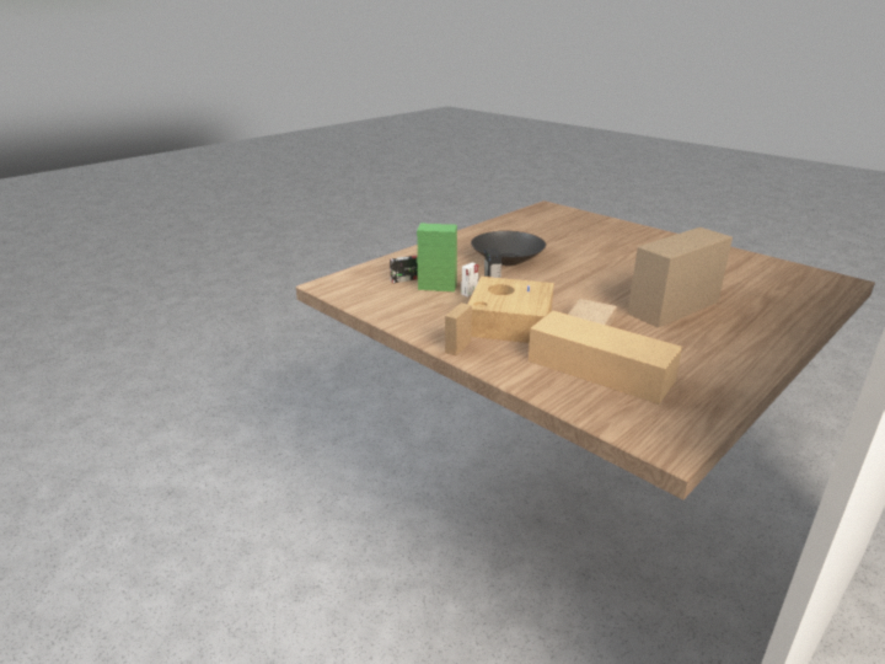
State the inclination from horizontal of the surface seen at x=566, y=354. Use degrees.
About 90°
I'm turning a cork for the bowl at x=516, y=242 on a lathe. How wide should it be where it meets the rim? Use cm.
About 14.5 centimeters
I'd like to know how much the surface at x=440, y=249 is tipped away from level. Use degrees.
About 90°
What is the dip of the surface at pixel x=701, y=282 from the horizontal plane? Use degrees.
About 90°
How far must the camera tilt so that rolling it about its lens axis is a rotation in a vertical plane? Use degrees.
About 28°
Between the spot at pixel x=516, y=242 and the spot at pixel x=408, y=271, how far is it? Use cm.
About 26.5 centimeters
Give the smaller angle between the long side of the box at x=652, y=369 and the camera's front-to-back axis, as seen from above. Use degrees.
About 55°
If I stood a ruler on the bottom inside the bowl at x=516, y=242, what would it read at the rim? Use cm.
About 3.4 centimeters
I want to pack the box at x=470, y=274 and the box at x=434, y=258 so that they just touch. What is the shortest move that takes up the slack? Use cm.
About 1.6 centimeters
